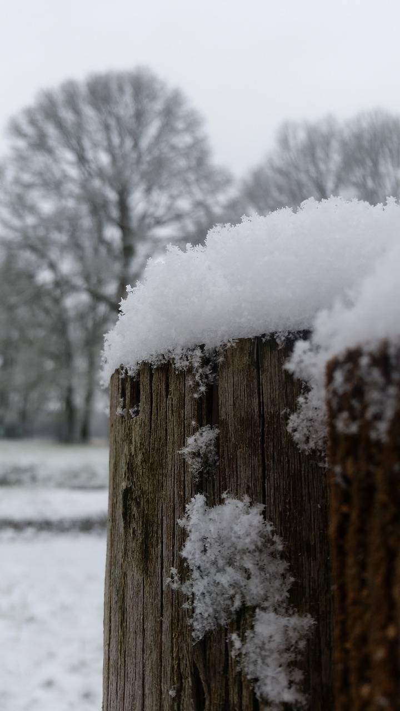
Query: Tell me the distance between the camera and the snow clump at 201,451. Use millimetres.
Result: 291 millimetres.
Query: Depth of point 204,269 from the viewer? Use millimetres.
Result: 300 millimetres.
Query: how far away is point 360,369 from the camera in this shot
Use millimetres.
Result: 187 millimetres.
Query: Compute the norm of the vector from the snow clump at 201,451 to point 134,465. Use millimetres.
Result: 51 millimetres.
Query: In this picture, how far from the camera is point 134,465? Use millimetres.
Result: 328 millimetres.
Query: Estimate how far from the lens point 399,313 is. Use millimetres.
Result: 183 millimetres.
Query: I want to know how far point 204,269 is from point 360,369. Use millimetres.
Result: 128 millimetres.
